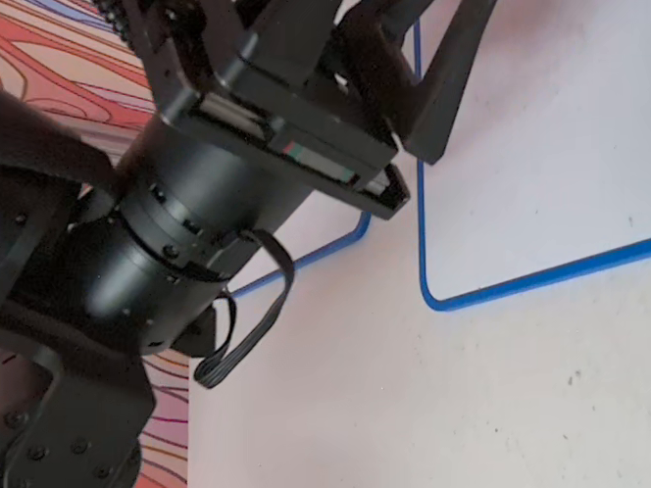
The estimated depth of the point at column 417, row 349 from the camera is 15.1 in.
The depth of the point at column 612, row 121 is 10.5 in.
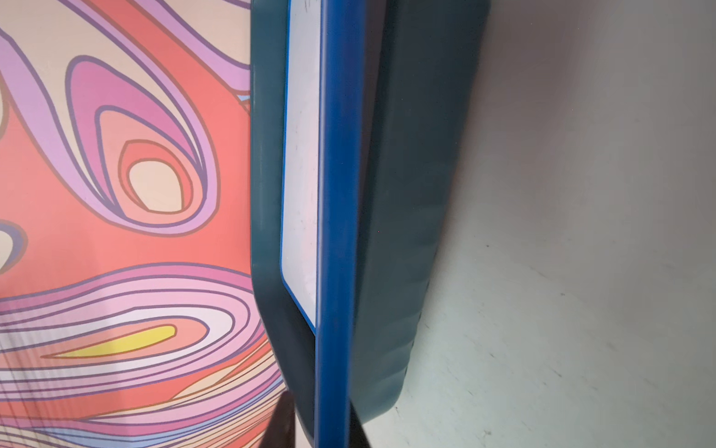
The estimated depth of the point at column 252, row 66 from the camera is 12.4 in.
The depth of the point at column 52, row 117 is 9.9 in.
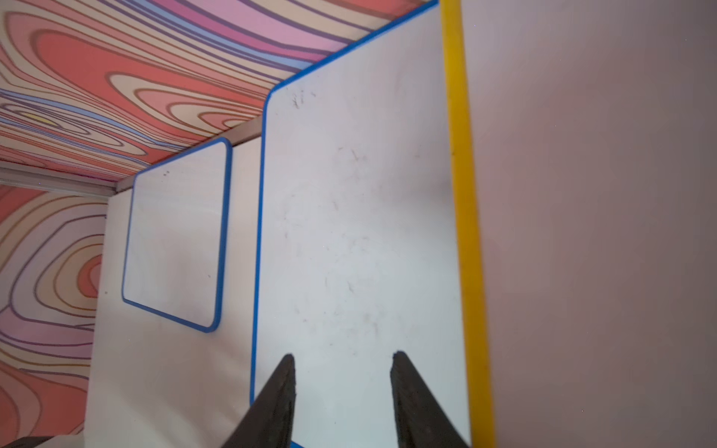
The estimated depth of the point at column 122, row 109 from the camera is 12.1 in.
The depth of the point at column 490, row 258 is 5.6 in.
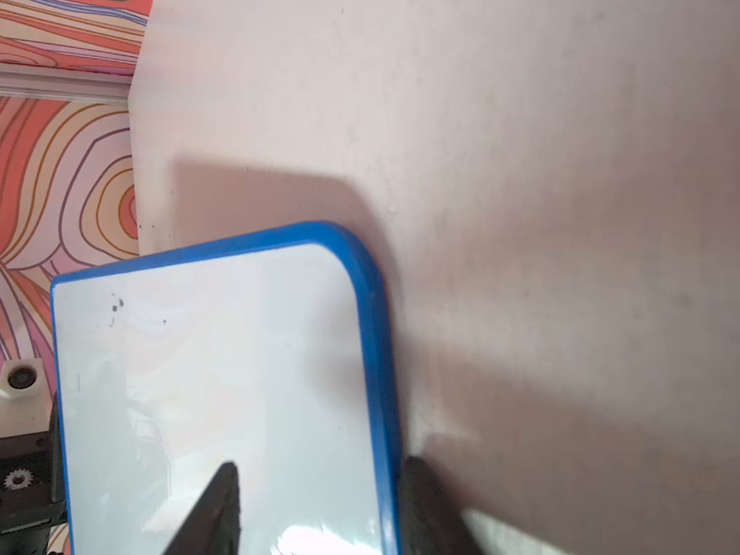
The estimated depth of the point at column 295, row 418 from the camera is 5.3 in.
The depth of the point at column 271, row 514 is 5.8 in.
